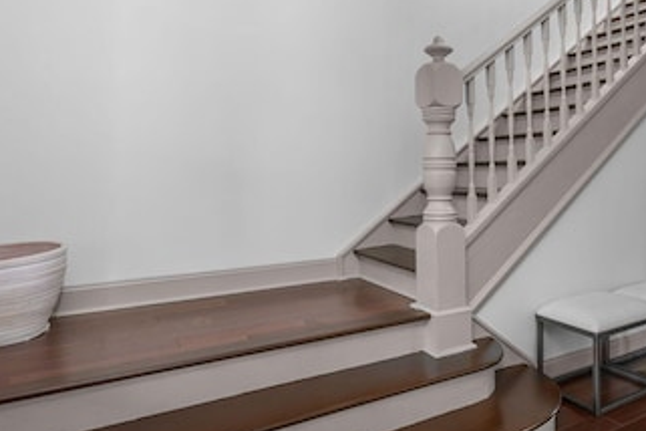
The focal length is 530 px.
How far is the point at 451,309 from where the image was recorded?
2.59 m

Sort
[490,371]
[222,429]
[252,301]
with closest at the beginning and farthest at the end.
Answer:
[222,429]
[490,371]
[252,301]

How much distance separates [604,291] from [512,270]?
794 mm

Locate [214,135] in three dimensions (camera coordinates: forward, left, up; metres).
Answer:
(3.12, 0.57, 0.46)

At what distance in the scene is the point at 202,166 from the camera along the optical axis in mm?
3116

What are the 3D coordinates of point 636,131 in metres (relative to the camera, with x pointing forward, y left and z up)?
(3.24, -2.13, 0.56)

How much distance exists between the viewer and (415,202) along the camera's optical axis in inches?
145

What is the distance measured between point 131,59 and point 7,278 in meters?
1.19

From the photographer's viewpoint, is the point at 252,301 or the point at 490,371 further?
the point at 252,301

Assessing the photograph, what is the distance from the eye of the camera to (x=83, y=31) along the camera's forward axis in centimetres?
284

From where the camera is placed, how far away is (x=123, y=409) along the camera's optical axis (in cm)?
216

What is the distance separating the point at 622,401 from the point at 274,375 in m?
1.80

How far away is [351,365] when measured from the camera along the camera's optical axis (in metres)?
2.48

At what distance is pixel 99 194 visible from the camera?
9.69ft

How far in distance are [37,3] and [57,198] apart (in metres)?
0.93

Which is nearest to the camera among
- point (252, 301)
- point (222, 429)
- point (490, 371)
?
point (222, 429)

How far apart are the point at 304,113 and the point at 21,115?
1380mm

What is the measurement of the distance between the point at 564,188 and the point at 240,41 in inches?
82.0

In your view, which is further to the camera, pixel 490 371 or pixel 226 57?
pixel 226 57

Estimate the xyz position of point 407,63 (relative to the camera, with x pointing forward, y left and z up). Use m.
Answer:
(3.56, -0.59, 1.05)

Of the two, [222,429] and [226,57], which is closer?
[222,429]

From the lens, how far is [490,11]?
153 inches

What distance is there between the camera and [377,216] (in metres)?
3.56
